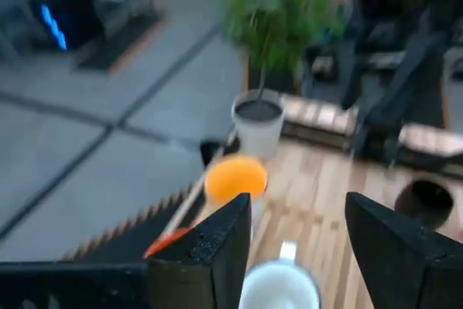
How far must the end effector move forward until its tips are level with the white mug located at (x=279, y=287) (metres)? 0.120 m along the approach axis.
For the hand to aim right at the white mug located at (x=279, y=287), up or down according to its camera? Looks like down.
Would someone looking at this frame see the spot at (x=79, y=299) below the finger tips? Yes.
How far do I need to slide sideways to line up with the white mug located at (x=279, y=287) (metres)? I'd say 0.004 m left.
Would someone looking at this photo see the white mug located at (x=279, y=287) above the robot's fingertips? No.
